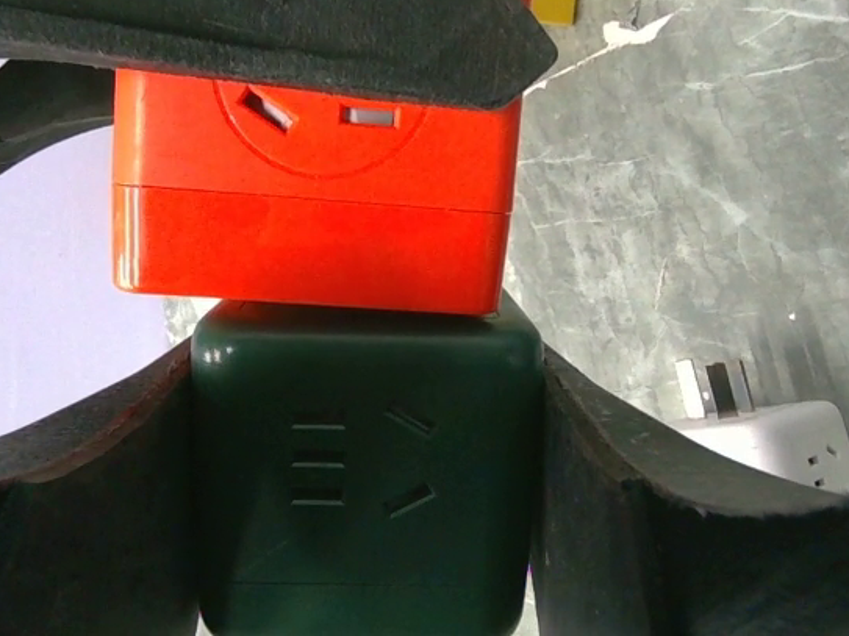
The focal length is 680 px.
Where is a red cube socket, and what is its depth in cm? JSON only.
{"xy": [304, 197], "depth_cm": 10.2}
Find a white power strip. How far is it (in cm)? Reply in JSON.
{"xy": [787, 439], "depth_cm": 19.1}
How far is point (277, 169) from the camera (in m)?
0.101
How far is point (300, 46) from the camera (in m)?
0.089
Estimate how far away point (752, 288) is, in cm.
24.3
